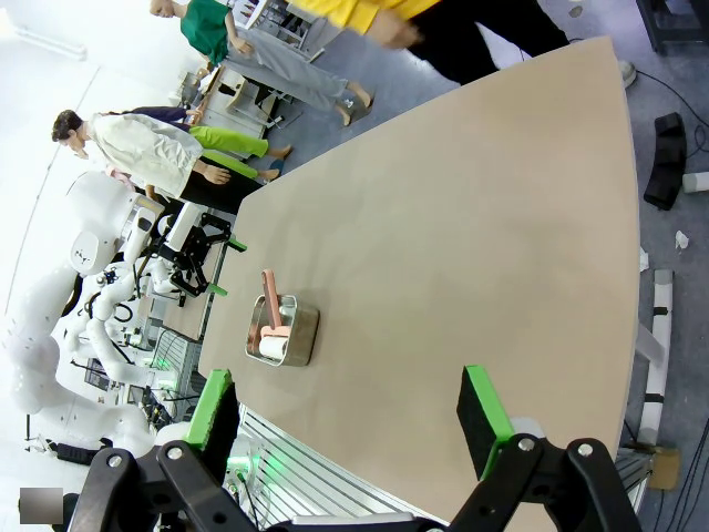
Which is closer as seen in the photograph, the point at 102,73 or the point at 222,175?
the point at 222,175

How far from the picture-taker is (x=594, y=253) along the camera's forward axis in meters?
0.346

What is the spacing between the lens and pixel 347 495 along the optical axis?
2.319ft

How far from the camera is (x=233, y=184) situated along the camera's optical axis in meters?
1.943

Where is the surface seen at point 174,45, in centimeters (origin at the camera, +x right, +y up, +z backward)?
(-216.1, 269.9, -389.1)

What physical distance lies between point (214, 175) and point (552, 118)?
1.653m

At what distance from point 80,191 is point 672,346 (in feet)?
4.647

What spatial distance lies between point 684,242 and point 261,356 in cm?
115.9

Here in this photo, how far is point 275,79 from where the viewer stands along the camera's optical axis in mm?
2406

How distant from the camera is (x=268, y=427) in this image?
1.007m

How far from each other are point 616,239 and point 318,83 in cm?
251.4

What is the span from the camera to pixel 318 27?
166.11 inches

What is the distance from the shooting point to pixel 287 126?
3977mm

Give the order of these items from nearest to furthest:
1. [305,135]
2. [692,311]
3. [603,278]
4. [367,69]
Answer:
1. [603,278]
2. [692,311]
3. [367,69]
4. [305,135]

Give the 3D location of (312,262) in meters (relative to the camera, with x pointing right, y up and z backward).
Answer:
(-0.085, 0.022, -0.781)

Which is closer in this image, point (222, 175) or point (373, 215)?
point (373, 215)

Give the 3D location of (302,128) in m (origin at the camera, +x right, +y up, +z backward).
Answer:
(-0.502, 1.367, -3.591)

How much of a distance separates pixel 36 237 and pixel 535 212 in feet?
15.529

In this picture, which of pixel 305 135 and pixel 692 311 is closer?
pixel 692 311

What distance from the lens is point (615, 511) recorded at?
0.065 m

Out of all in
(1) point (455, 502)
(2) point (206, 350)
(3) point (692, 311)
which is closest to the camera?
(1) point (455, 502)

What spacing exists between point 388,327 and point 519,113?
13.50 inches

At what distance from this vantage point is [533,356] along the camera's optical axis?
1.213ft
